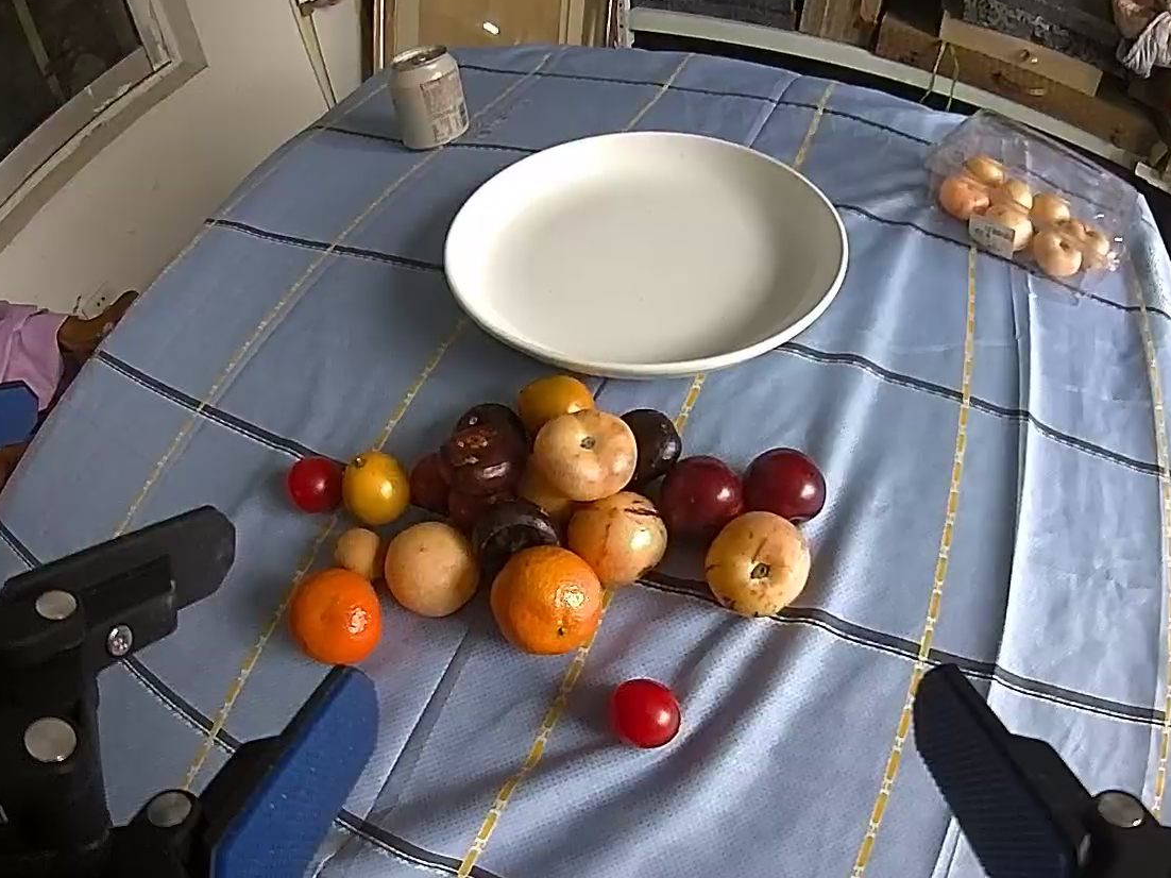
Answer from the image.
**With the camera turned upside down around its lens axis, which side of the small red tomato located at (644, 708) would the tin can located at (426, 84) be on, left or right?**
right

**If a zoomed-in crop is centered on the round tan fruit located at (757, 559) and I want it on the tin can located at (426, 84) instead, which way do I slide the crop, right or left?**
left

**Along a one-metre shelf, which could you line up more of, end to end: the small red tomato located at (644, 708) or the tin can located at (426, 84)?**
the small red tomato

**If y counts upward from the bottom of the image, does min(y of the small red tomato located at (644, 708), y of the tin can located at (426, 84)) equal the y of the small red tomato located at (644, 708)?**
yes

